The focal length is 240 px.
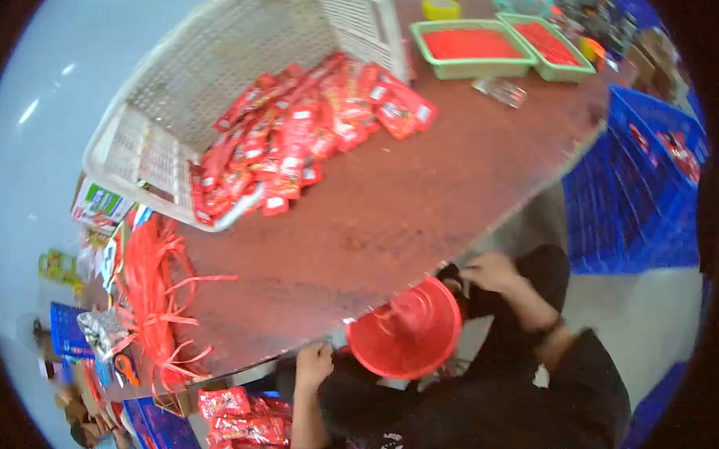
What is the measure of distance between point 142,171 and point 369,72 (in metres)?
0.59

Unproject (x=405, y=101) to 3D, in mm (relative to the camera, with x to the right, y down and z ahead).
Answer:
(107, -275, 491)

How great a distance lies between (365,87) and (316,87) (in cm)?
13.3

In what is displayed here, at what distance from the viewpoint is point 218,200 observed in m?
0.54

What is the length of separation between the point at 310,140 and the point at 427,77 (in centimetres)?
36.4

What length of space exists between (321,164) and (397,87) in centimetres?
25.8

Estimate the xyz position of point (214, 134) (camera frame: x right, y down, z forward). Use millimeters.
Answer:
(-471, -293, 648)

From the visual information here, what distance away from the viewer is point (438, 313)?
0.49 m

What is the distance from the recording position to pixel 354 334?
493mm

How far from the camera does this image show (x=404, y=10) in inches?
24.34

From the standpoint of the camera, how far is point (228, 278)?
49.5cm

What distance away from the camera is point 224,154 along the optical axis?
56.1cm

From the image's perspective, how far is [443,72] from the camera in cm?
51.5

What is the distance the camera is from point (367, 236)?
46.2 cm

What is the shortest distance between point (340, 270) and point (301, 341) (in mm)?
170

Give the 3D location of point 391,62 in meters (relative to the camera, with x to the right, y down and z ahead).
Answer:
(0.074, -0.354, 0.445)

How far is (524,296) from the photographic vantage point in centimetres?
33.2
